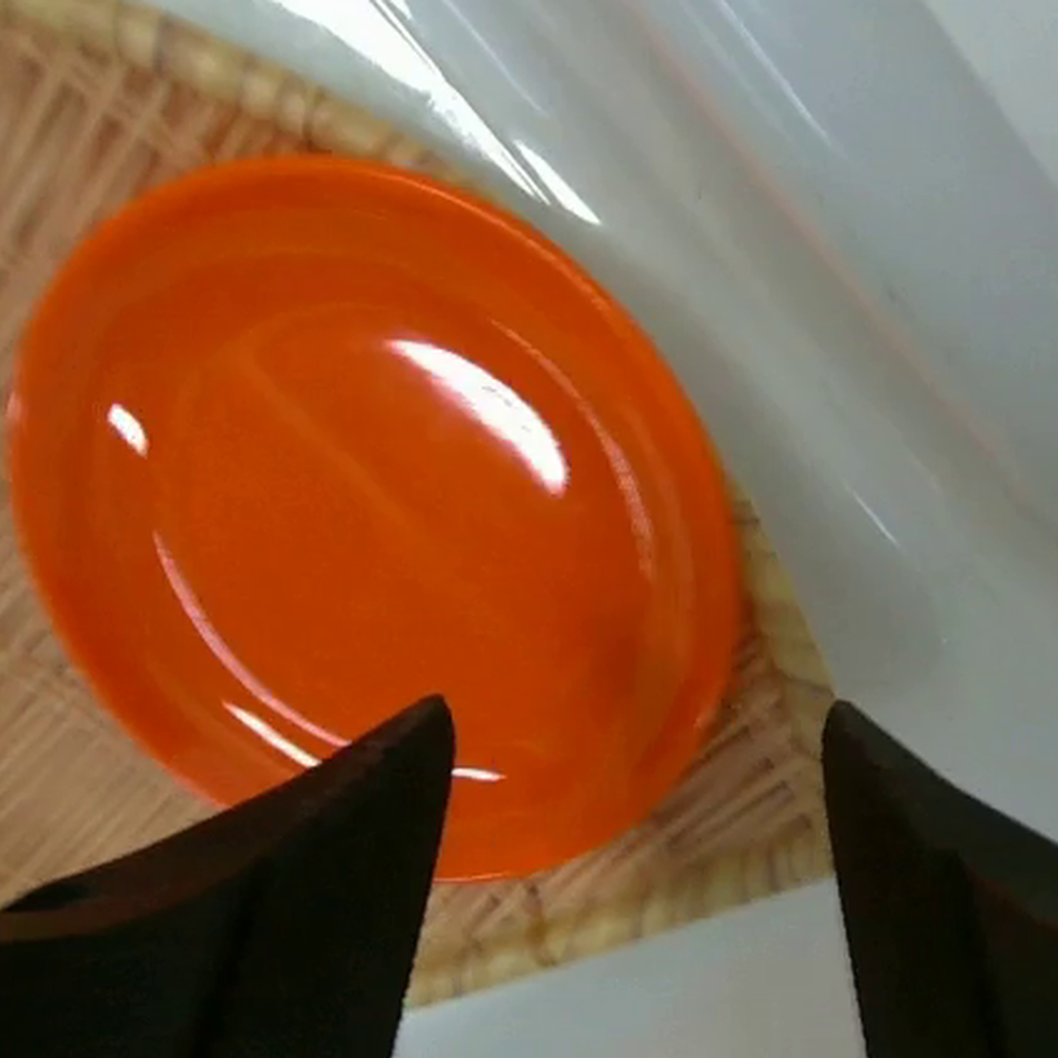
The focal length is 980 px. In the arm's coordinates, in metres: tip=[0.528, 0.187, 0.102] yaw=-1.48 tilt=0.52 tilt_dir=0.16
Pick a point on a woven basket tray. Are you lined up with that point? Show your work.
Woven basket tray: at (16, 118)
Going straight down, the gripper lands at: (655, 609)
Error right in the picture ≈ -0.111 m
Error up in the picture ≈ 0.088 m
Picture right, in the arm's axes = (cos(yaw), sin(yaw)) = (cos(-1.48), sin(-1.48)) = (0.091, -0.996)
Picture up, in the arm's axes = (-sin(yaw), cos(yaw)) = (0.996, 0.091)
Move = error right · picture right + error up · picture up = -0.111 · (0.091, -0.996) + 0.088 · (0.996, 0.091) = (0.078, 0.119) m
Target = tip + move = (0.528, 0.187) + (0.078, 0.119) = (0.606, 0.306) m
Length of the move = √(0.078² + 0.119²) = 0.142 m
Lined up (within 0.02 m)? 0.142 ≥ 0.02, so no
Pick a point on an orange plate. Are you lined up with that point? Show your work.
Orange plate: at (348, 460)
Going straight down, the gripper lands at: (655, 609)
Error right in the picture ≈ -0.060 m
Error up in the picture ≈ 0.028 m
Picture right, in the arm's axes = (cos(yaw), sin(yaw)) = (cos(-1.48), sin(-1.48)) = (0.091, -0.996)
Picture up, in the arm's axes = (-sin(yaw), cos(yaw)) = (0.996, 0.091)
Move = error right · picture right + error up · picture up = -0.060 · (0.091, -0.996) + 0.028 · (0.996, 0.091) = (0.022, 0.062) m
Target = tip + move = (0.528, 0.187) + (0.022, 0.062) = (0.550, 0.249) m
Length of the move = √(0.022² + 0.062²) = 0.066 m
Lined up (within 0.02 m)? 0.066 ≥ 0.02, so no
